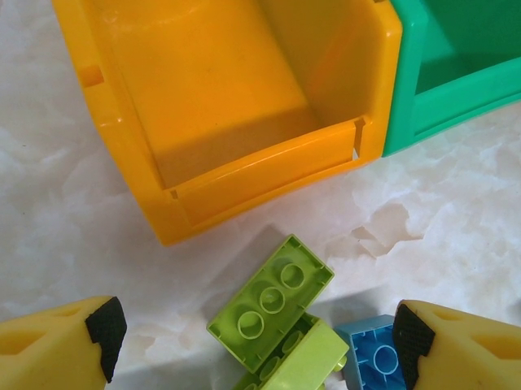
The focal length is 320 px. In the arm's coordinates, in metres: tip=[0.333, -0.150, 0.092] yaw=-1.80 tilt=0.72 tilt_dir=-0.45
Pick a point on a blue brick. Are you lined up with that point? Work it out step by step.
Blue brick: at (370, 358)
Where the gripper would land if lowered vertically: (231, 299)
Offset right in the picture: about 0.068 m
Offset up in the picture: about -0.027 m
Picture right, in the arm's axes = (cos(yaw), sin(yaw)) = (cos(-1.80), sin(-1.80)) = (-0.227, -0.974)
Picture up, in the arm's axes = (-sin(yaw), cos(yaw)) = (0.974, -0.227)
Move = offset right * picture right + offset up * picture up = 0.068 * (-0.227, -0.974) + (-0.027) * (0.974, -0.227) = (-0.042, -0.060) m
New position = tip + move = (0.333, -0.150) + (-0.042, -0.060) = (0.291, -0.210) m
Distance to move = sqrt((-0.042)^2 + (-0.060)^2) = 0.073 m
Lined up (within 0.02 m)? 0.073 >= 0.02, so no
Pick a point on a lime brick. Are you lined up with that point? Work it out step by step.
Lime brick: at (273, 301)
Where the gripper would land if lowered vertically: (231, 299)
Offset right in the picture: about 0.022 m
Offset up in the picture: about -0.001 m
Picture right, in the arm's axes = (cos(yaw), sin(yaw)) = (cos(-1.80), sin(-1.80)) = (-0.227, -0.974)
Picture up, in the arm's axes = (-sin(yaw), cos(yaw)) = (0.974, -0.227)
Move = offset right * picture right + offset up * picture up = 0.022 * (-0.227, -0.974) + (-0.001) * (0.974, -0.227) = (-0.006, -0.021) m
New position = tip + move = (0.333, -0.150) + (-0.006, -0.021) = (0.327, -0.171) m
Distance to move = sqrt((-0.006)^2 + (-0.021)^2) = 0.022 m
Lined up (within 0.02 m)? 0.022 >= 0.02, so no
